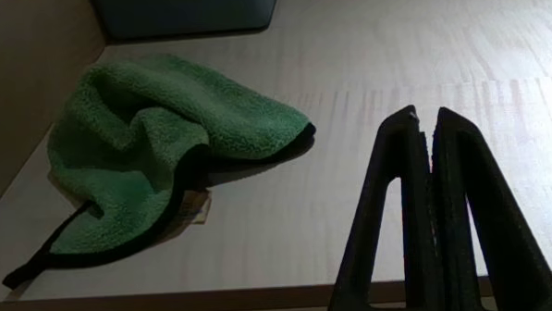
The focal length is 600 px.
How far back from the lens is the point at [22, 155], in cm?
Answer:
roughly 48.1 centimeters
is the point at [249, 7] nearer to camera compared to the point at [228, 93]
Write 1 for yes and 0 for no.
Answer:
0
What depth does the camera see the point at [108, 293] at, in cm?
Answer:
roughly 36.3 centimeters
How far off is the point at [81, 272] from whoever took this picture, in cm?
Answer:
roughly 38.1 centimeters
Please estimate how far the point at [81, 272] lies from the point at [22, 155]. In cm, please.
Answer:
roughly 14.2 centimeters
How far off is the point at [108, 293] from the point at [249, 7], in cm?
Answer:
roughly 31.2 centimeters
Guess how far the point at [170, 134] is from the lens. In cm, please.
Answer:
roughly 39.6 centimeters
